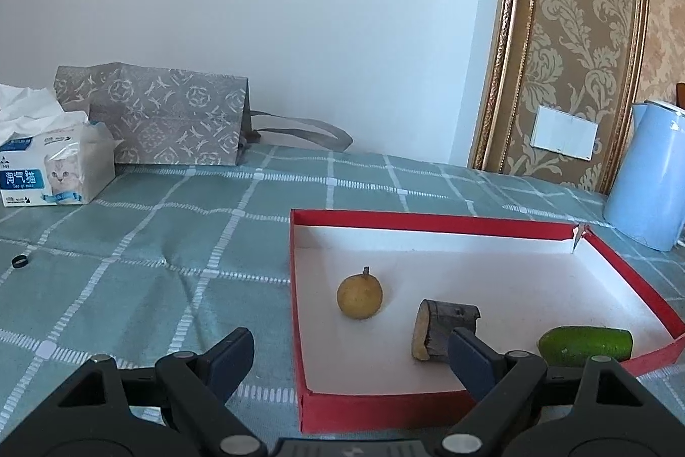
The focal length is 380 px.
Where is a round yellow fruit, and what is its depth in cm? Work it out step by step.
Position in the image: (359, 295)
Edges: (339, 308), (380, 285)
Size in pixels = sqrt((380 - 339)^2 + (308 - 285)^2) = 47 px
True size: about 3.0 cm
Distance = focal length * true size / size in pixels = 380 * 3.0 / 47 = 24.3 cm
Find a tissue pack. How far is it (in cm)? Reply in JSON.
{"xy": [65, 165], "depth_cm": 30.4}
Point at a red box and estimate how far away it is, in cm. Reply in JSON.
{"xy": [528, 279], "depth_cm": 32.0}
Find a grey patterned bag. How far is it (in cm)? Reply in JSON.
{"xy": [168, 115], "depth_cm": 42.8}
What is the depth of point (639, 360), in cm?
19.0
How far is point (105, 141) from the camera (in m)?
0.36
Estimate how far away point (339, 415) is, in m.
0.16
